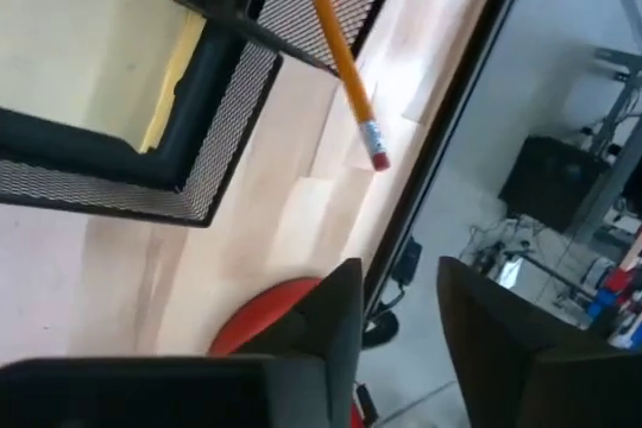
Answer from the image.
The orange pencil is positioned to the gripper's left.
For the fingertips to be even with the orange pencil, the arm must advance 0.082 m.
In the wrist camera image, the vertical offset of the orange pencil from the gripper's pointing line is 0.074 m up.
